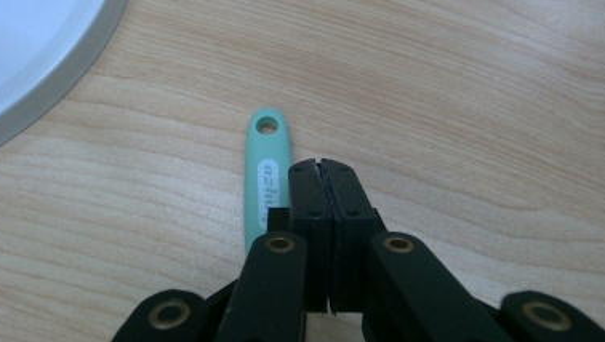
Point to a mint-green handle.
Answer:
(266, 174)
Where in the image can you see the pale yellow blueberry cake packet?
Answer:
This image doesn't seem to have a pale yellow blueberry cake packet in it.
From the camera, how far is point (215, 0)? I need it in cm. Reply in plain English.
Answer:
The camera is 15.5 centimetres from point (215, 0).
